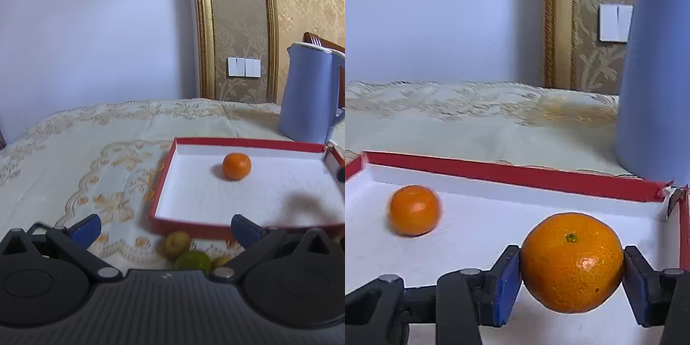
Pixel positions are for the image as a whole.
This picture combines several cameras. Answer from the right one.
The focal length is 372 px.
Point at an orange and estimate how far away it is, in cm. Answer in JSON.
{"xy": [572, 262], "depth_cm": 12.4}
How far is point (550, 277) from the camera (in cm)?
12.4
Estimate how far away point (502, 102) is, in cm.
59.9
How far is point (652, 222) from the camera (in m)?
0.311
